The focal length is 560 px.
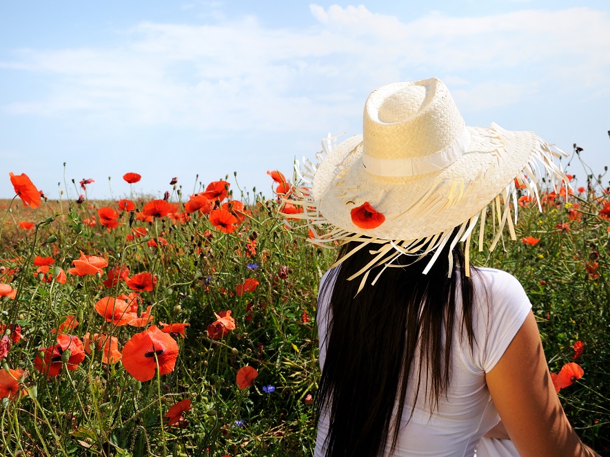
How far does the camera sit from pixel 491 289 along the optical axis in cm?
126

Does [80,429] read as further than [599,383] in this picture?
No

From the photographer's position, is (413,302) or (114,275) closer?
(413,302)

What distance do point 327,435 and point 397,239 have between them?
577 mm

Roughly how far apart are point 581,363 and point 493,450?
1.36 m

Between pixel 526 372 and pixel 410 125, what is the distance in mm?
610

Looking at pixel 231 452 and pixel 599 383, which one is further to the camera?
pixel 599 383

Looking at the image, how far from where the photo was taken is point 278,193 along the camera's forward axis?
2.78 metres

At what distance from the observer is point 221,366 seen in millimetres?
2385

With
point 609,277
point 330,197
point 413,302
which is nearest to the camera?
point 413,302

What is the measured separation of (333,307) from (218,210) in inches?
44.2

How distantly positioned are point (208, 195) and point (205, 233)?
2.02 ft

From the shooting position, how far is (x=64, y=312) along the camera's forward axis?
2343 mm

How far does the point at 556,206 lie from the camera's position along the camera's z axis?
477 centimetres

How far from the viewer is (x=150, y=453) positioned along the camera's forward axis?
1.51 m

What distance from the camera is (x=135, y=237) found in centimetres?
344

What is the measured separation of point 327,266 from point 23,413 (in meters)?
1.45

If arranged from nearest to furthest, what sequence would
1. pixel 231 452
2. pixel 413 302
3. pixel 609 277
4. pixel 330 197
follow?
pixel 413 302 < pixel 330 197 < pixel 231 452 < pixel 609 277

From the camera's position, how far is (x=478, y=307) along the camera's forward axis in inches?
49.7

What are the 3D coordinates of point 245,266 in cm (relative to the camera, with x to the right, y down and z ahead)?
(-28, 17, 257)

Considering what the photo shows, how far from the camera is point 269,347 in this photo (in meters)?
2.50

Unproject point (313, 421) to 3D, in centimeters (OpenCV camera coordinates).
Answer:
(3, 72, 208)

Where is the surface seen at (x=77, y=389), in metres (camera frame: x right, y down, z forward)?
(-0.69, 0.49, 1.67)
